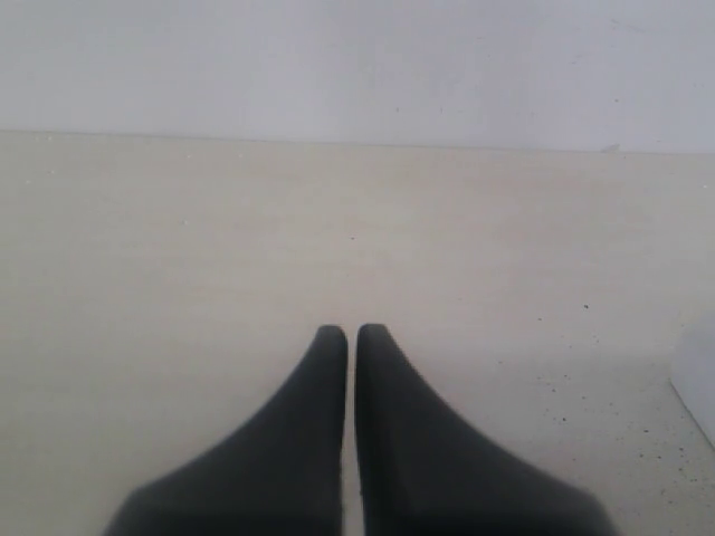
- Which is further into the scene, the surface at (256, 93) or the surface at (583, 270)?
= surface at (256, 93)
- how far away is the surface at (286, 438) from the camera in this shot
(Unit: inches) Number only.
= 2.8
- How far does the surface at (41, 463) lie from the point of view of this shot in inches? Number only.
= 11.0
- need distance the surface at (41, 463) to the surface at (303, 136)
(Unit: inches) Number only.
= 17.8
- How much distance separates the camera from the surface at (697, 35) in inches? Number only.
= 22.1
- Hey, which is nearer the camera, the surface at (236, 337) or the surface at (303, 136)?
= surface at (236, 337)
